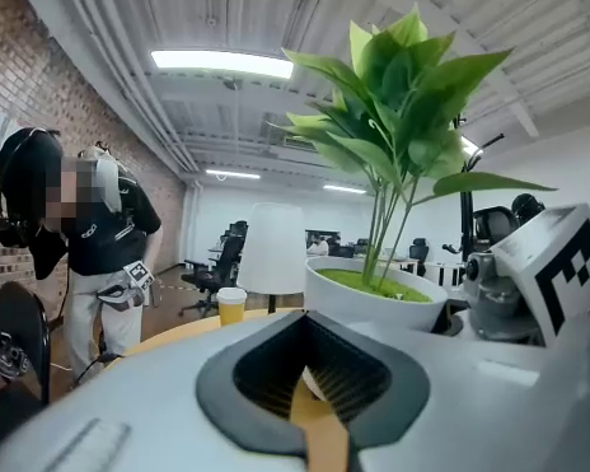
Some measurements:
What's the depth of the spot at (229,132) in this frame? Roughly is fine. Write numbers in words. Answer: Ten feet
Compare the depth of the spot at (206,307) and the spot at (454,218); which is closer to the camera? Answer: The spot at (206,307)
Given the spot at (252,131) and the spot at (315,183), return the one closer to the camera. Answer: The spot at (252,131)
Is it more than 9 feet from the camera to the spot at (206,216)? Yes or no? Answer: Yes
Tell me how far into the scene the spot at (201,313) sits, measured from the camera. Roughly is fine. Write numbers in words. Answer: Seven feet
